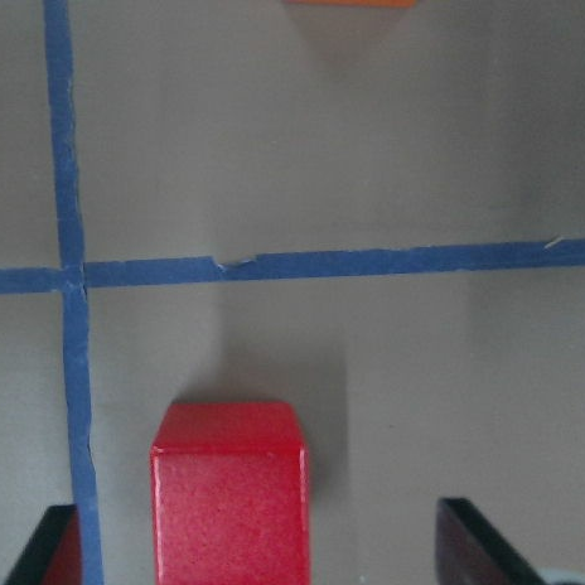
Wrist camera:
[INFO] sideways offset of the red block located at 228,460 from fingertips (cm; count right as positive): -0.6
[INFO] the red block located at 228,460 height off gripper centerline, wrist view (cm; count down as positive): -0.6
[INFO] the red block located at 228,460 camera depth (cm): 18.3
